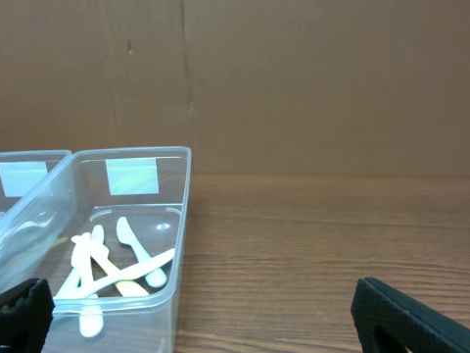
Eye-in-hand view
Distance from the claw tips to the white plastic utensil located at (157, 277) is estimated at 28 cm.
